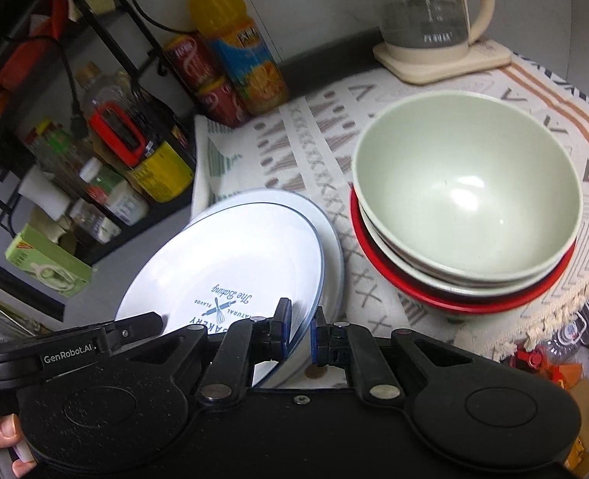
Query: Find the distance between the point at [196, 84] and the camera. I need it in centimetres. Leave out the unit.
Result: 40.9
Query: Which object, the point at [155, 140] or the point at [317, 247], has more distance to the camera?
Result: point at [155, 140]
Query: Let me check the distance from the point at [317, 247] to the point at [155, 140]. I need it in centimetres. Leave out the unit.
Result: 29.2
Query: Check whether the distance from the camera to the point at [247, 174] is below 60 cm. (yes/no)
Result: yes
Query: Report the depth value at the point at [445, 60]. I need it in centimetres. Leave out the unit.
Result: 32.6
